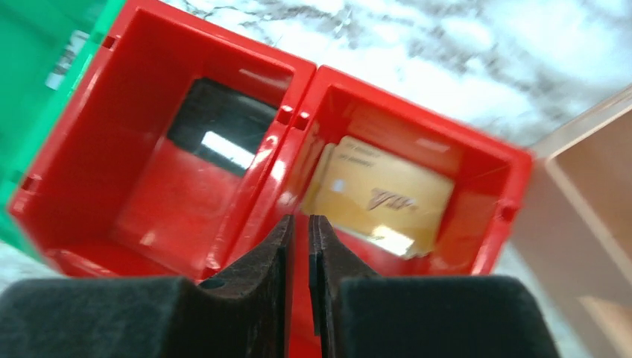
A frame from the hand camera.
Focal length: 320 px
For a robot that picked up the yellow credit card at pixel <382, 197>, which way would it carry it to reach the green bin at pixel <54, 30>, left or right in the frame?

left

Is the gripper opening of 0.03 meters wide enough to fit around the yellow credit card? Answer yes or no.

No.

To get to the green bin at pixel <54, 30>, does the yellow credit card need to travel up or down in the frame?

up

